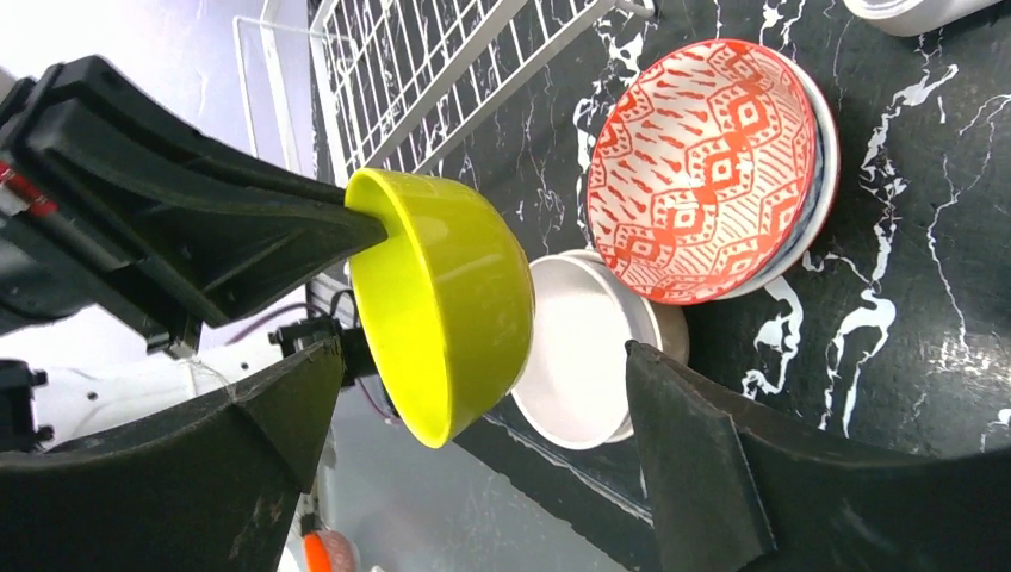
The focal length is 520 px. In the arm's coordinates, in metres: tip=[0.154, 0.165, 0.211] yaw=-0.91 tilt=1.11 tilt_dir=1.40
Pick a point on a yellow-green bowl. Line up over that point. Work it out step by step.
Yellow-green bowl: pixel (447, 304)
Spot straight below the gripper: (795, 288)
Gap right in the image ≈ -0.016 m
Gap up in the image ≈ 0.011 m (measured in the arm's xy plane; from this camera angle, the point appears below the landing spot)
Image right, in the arm's axes = (cos(yaw), sin(yaw)) = (cos(-0.91), sin(-0.91)) = (0.614, -0.790)
Image up, in the arm's axes = (-sin(yaw), cos(yaw)) = (0.790, 0.614)
Move = gap right × image right + gap up × image up = -0.016 × (0.614, -0.790) + 0.011 × (0.790, 0.614) = (-0.001, 0.019) m
New position = tip + move = (0.154, 0.165) + (-0.001, 0.019) = (0.153, 0.184) m
Distance to move = √((-0.001)² + 0.019²) = 0.019 m
Lined up before the move (within 0.02 m)? 0.019 < 0.02, so yes
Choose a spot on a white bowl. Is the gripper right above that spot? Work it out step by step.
White bowl: pixel (584, 359)
Spot straight below the gripper: (795, 288)
Gap right in the image ≈ -0.078 m
Gap up in the image ≈ -0.042 m
Image right, in the arm's axes = (cos(yaw), sin(yaw)) = (cos(-0.91), sin(-0.91)) = (0.614, -0.790)
Image up, in the arm's axes = (-sin(yaw), cos(yaw)) = (0.790, 0.614)
Move = gap right × image right + gap up × image up = -0.078 × (0.614, -0.790) + (-0.042) × (0.790, 0.614) = (-0.081, 0.036) m
New position = tip + move = (0.154, 0.165) + (-0.081, 0.036) = (0.073, 0.201) m
Distance to move = √((-0.081)² + 0.036²) = 0.089 m
Lined up (within 0.02 m)? 0.089 ≥ 0.02, so no
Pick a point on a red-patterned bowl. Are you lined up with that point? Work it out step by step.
Red-patterned bowl: pixel (705, 167)
Spot straight below the gripper: (795, 288)
Gap right in the image ≈ -0.039 m
Gap up in the image ≈ 0.063 m
Image right, in the arm's axes = (cos(yaw), sin(yaw)) = (cos(-0.91), sin(-0.91)) = (0.614, -0.790)
Image up, in the arm's axes = (-sin(yaw), cos(yaw)) = (0.790, 0.614)
Move = gap right × image right + gap up × image up = -0.039 × (0.614, -0.790) + 0.063 × (0.790, 0.614) = (0.026, 0.069) m
New position = tip + move = (0.154, 0.165) + (0.026, 0.069) = (0.180, 0.234) m
Distance to move = √(0.026² + 0.069²) = 0.074 m
Lined up (within 0.02 m)? 0.074 ≥ 0.02, so no
